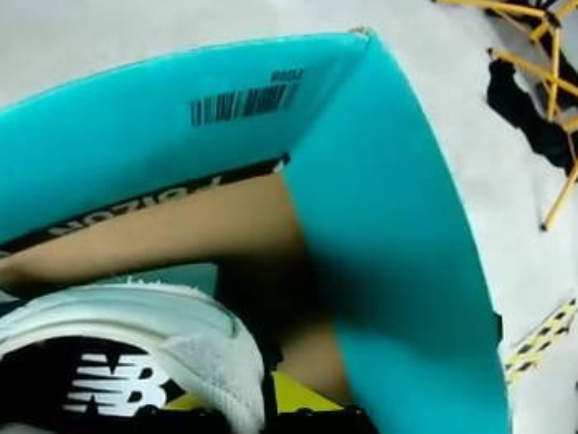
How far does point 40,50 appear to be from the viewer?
3.259 ft

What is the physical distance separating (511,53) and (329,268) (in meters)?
2.24

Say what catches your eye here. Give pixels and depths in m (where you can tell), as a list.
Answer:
- white mesh sneaker (55,358)
- teal cardboard shoebox (416,276): 0.130 m

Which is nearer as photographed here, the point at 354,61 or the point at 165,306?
the point at 165,306

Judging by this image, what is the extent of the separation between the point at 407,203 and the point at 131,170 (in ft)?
0.40

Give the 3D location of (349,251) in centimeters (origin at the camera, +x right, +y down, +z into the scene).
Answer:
(3.2, 1.8, 18.2)

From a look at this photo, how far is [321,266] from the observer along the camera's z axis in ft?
0.74

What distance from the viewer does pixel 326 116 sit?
163 millimetres

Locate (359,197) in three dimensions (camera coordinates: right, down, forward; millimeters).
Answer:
(32, -9, 157)

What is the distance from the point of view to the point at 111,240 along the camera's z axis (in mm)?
210

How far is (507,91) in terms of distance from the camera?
150.9 cm

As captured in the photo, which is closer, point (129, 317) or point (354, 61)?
point (129, 317)

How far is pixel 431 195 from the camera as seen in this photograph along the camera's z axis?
11.1 centimetres

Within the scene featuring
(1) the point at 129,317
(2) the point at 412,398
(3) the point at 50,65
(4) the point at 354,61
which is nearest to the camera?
(1) the point at 129,317

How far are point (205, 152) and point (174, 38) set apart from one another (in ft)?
3.97

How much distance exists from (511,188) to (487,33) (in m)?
1.01

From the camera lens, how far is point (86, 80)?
3.27 inches

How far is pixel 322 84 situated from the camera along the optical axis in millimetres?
135
